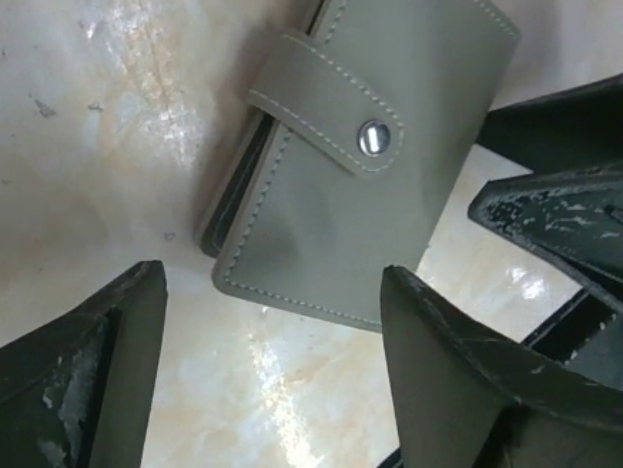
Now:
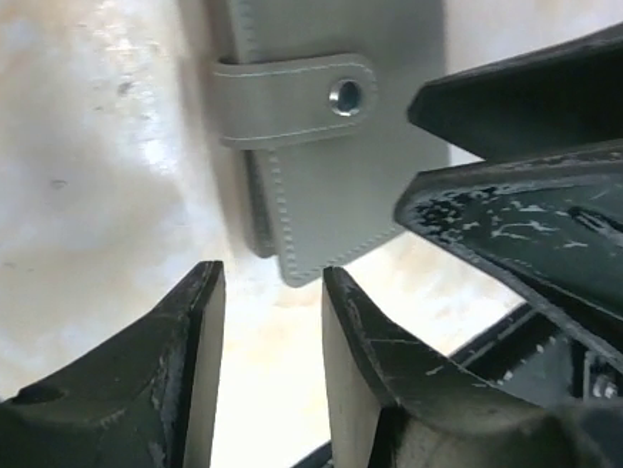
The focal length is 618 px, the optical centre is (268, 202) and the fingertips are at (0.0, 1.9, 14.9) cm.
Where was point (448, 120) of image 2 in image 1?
[505, 141]
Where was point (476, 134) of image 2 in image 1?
[528, 153]
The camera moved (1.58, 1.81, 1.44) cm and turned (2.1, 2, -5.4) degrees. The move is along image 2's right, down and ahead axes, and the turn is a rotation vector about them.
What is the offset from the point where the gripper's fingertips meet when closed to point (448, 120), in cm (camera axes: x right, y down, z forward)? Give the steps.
In image 1: (505, 141)
Lens distortion: small
With the camera's turn undone = (505, 141) rotated by (-2.1, -2, 5.4) degrees = (484, 186)
Shift in y = 186 - 120 = 66 px
Pixels from centre = 186 - 202 = -16 px
Depth = (focal length * move down - pixels from centre * move ahead) / shift = (618 * 1.81 - (-16) * 1.44) / 66 = (1118.58 - (-23.04)) / 66 = 1141.62 / 66 = 17.3 cm
Right of the camera = (x - centre x) * depth / focal length = (448 - 268) * 17.3 / 618 = 5.0 cm
Down from the camera = (y - centre y) * depth / focal length = (120 - 202) * 17.3 / 618 = -2.3 cm
Offset = (right, down, depth) - fingertips = (5.0, -2.3, 17.3) - (0.0, 1.9, 14.9) = (5.0, -4.2, 2.4) cm
Is that point where the fingertips would close? no
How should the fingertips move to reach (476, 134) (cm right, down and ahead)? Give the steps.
In image 1: (528, 153)
Lens distortion: small
With the camera's turn undone = (528, 153) rotated by (-2.1, -2, 5.4) degrees = (505, 200)
Shift in y = 200 - 134 = 66 px
Pixels from centre = 200 - 202 = -2 px
Depth = (focal length * move down - pixels from centre * move ahead) / shift = (618 * 1.81 - (-2) * 1.44) / 66 = (1118.58 - (-2.88)) / 66 = 1121.46 / 66 = 17.0 cm
Right of the camera = (x - centre x) * depth / focal length = (476 - 268) * 17.0 / 618 = 5.7 cm
Down from the camera = (y - centre y) * depth / focal length = (134 - 202) * 17.0 / 618 = -1.9 cm
Offset = (right, down, depth) - fingertips = (5.7, -1.9, 17.0) - (0.0, 1.9, 14.9) = (5.7, -3.8, 2.1) cm
Is that point where the fingertips would close? no
